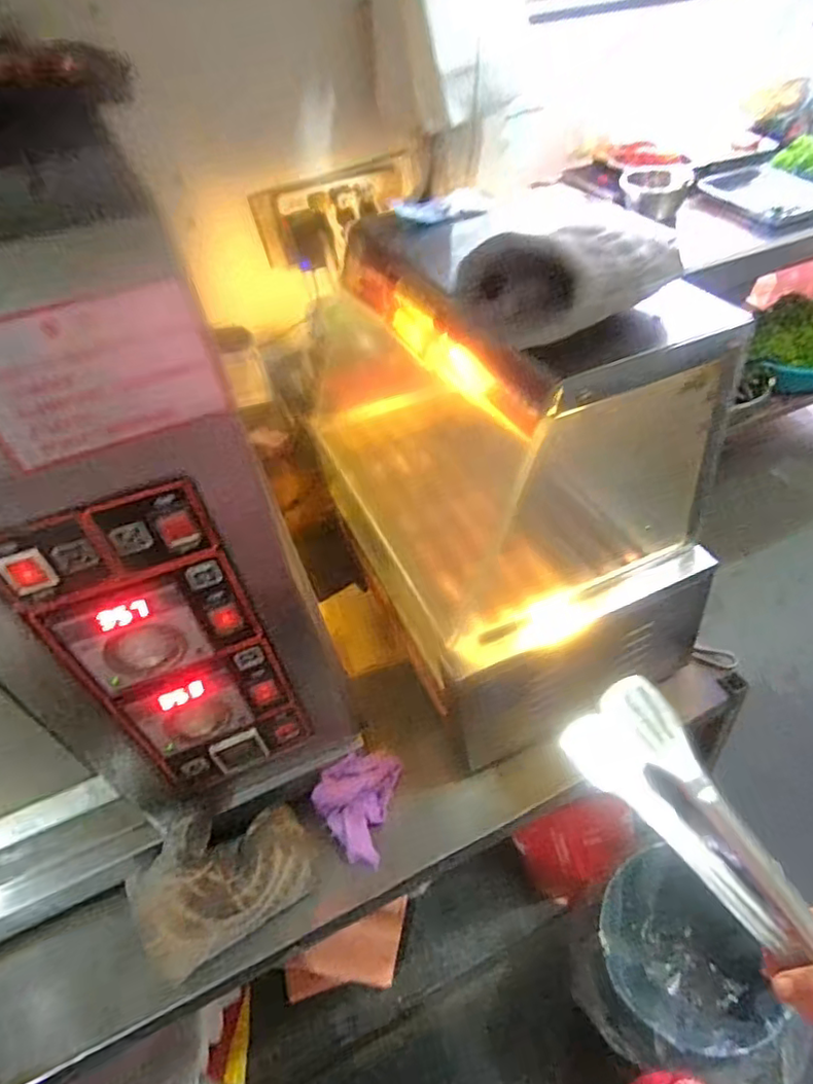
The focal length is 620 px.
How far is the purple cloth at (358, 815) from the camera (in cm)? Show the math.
Edge pixels: (379, 751), (351, 863)
Actual span ~ 13.9 cm
Span in pixels = sqrt((379 - 351)**2 + (863 - 751)**2) = 115 px
Distance from the camera = focal length * actual span / span in pixels = 620 * 13.9 / 115 = 74.9 cm
